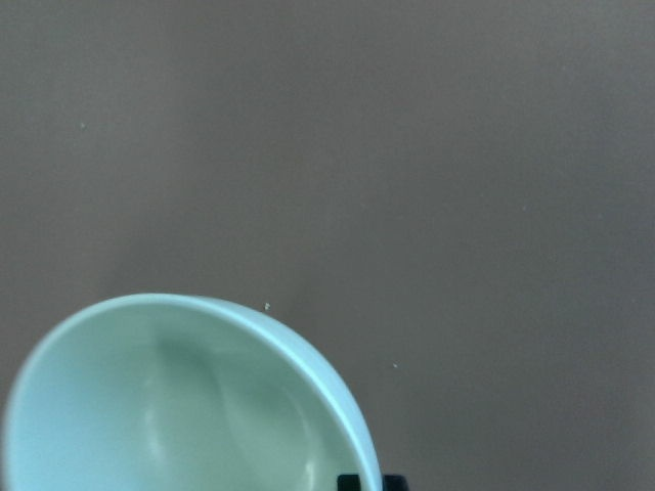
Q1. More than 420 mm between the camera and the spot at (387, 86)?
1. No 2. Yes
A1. 1

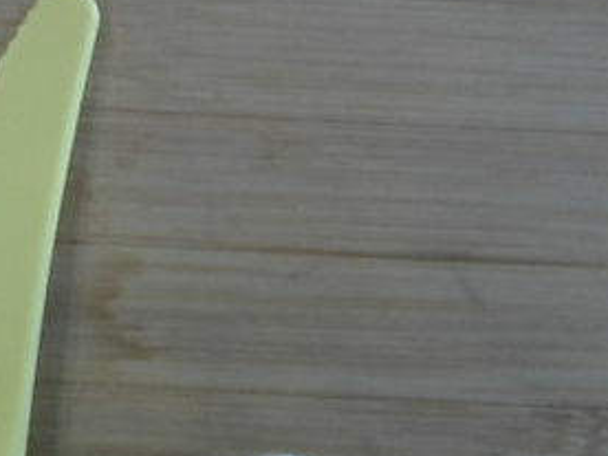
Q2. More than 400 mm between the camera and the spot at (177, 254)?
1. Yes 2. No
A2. 2

